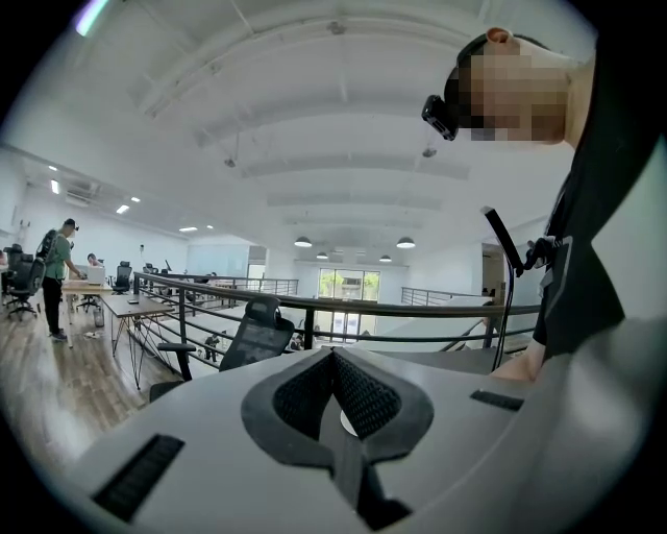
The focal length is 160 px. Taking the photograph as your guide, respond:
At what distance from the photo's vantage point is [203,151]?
2.364 meters

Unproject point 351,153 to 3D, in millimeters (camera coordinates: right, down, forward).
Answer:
(424, -2552, 3002)

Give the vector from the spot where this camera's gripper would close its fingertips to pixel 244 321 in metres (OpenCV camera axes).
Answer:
(-0.627, 0.313, 0.888)

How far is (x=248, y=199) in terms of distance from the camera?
414.9 centimetres

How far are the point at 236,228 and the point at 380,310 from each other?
4429 millimetres

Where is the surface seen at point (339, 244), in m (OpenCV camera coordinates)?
(0.338, -1.261, 7.813)

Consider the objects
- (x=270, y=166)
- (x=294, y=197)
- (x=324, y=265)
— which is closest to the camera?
(x=270, y=166)

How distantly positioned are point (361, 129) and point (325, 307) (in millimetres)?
3159

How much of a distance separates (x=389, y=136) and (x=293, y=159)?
7.177ft

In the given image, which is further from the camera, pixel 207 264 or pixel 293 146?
pixel 207 264

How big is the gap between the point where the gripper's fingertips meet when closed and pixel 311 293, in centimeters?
857.5

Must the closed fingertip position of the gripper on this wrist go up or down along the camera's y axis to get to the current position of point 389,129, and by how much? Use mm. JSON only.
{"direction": "up", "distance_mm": 2592}

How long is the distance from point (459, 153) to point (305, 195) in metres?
4.359

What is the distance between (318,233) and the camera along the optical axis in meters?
7.314

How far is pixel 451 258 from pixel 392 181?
2944 millimetres

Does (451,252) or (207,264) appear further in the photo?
(207,264)

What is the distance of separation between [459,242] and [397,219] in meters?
2.473

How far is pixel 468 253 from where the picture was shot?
137.40 inches

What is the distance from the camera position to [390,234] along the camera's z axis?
666.8 cm

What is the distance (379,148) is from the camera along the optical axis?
8.969ft

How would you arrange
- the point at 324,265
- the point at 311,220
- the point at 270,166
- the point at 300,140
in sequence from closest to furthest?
the point at 300,140, the point at 270,166, the point at 311,220, the point at 324,265

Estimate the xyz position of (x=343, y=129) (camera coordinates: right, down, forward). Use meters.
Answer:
(0.203, -2.606, 2.366)

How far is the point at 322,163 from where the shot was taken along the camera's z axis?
3.299 metres

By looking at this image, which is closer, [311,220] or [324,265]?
[311,220]

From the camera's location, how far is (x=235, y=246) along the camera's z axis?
5.760 meters

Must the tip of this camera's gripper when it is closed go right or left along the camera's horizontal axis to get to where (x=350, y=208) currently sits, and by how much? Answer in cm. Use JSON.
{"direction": "right", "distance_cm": 61.8}

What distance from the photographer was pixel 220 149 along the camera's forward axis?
252.5 centimetres
